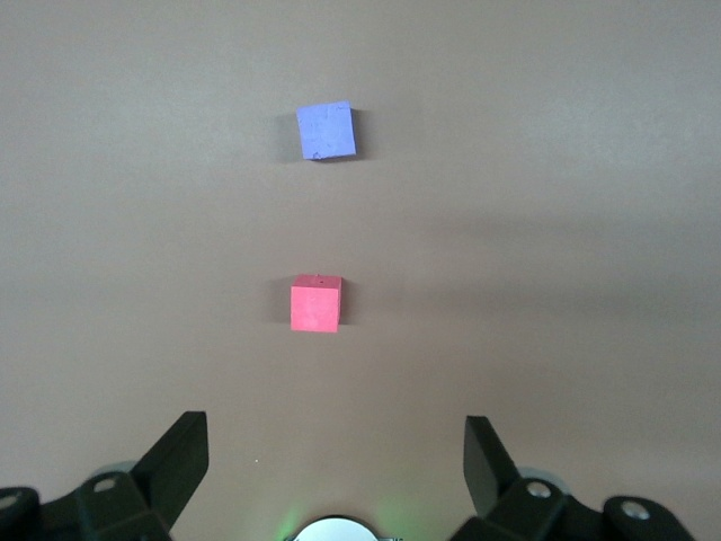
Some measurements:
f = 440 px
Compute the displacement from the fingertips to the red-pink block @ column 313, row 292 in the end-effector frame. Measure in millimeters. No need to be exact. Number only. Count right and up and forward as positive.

-54, 7, 389

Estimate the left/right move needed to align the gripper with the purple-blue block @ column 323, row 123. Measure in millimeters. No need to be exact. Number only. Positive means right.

-37

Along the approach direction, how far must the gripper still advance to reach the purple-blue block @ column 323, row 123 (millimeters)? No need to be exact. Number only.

356

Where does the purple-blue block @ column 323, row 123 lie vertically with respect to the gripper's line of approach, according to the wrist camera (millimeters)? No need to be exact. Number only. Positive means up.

206

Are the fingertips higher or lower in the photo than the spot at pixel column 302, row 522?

higher

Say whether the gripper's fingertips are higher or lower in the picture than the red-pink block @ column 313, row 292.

lower

